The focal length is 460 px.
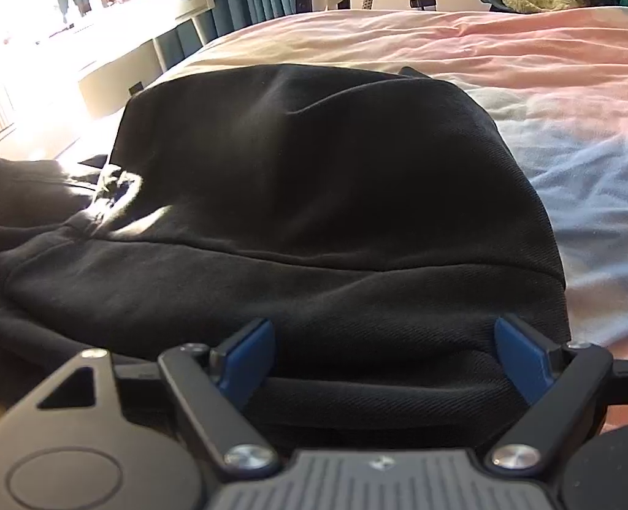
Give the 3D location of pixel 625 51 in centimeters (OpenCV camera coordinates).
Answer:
(36.2, -24.0, 41.0)

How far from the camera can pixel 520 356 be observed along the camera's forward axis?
109 millimetres

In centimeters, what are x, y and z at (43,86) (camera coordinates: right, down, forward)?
(-81.0, -46.0, 110.0)

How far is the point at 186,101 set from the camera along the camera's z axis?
11.59 inches

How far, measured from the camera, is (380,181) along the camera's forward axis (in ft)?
0.703

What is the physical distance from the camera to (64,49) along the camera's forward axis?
3.743ft

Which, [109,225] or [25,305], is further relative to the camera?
[109,225]

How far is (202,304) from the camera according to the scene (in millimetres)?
170

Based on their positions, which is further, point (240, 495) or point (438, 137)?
point (438, 137)

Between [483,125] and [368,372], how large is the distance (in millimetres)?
145

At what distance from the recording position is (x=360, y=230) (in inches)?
8.34

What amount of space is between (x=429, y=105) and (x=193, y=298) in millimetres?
149

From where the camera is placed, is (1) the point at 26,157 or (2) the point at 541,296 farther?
(1) the point at 26,157

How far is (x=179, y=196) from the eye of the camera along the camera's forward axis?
265 mm

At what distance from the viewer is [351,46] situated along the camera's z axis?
0.563 m

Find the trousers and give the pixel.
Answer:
(378, 390)

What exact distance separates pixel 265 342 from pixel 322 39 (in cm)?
56.3

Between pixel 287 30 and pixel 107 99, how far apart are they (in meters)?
1.460
